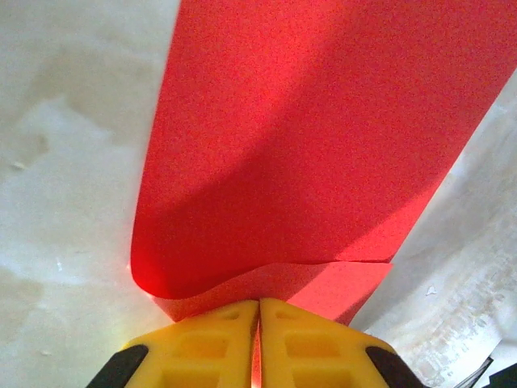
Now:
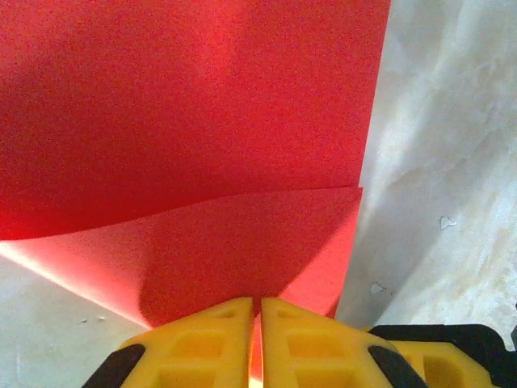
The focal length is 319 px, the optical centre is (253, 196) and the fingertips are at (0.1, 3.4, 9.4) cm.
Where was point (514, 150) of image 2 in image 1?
[496, 243]
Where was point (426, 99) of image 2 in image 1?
[460, 196]
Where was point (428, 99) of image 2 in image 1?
[461, 197]
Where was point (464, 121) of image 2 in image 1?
[476, 216]
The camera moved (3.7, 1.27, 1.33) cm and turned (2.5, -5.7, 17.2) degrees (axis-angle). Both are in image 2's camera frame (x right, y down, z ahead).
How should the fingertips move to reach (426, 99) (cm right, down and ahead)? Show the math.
Match in image 1: (460, 196)
Lens distortion: small
Corrected for the turn = (460, 196) rotated by (-2.5, 5.7, -17.2) degrees = (499, 140)
Disparity in x = 499 - 426 = 73 px
Pixels from centre = 499 - 253 = 246 px
Depth = (focal length * move right - pixels from centre * move ahead) / disparity = (319 * 3.7 - 246 * 1.33) / 73 = (1180.3 - 327.18) / 73 = 853.12 / 73 = 11.7 cm
Right of the camera = (x - centre x) * depth / focal length = (426 - 253) * 11.7 / 319 = 6.3 cm
Down from the camera = (y - centre y) * depth / focal length = (99 - 196) * 11.7 / 319 = -3.6 cm
Offset = (right, down, depth) - fingertips = (6.3, -3.6, 11.7) - (0.1, 3.4, 9.4) = (6.2, -7.0, 2.3) cm
Between the fingers? no
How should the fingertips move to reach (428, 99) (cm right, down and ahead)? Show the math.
Match in image 1: (461, 197)
Lens distortion: small
Corrected for the turn = (461, 197) rotated by (-2.5, 5.7, -17.2) degrees = (500, 140)
Disparity in x = 500 - 428 = 72 px
Pixels from centre = 500 - 253 = 247 px
Depth = (focal length * move right - pixels from centre * move ahead) / disparity = (319 * 3.7 - 247 * 1.33) / 72 = (1180.3 - 328.51) / 72 = 851.79 / 72 = 11.8 cm
Right of the camera = (x - centre x) * depth / focal length = (428 - 253) * 11.8 / 319 = 6.5 cm
Down from the camera = (y - centre y) * depth / focal length = (99 - 196) * 11.8 / 319 = -3.6 cm
Offset = (right, down, depth) - fingertips = (6.5, -3.6, 11.8) - (0.1, 3.4, 9.4) = (6.4, -7.0, 2.4) cm
Between the fingers? no
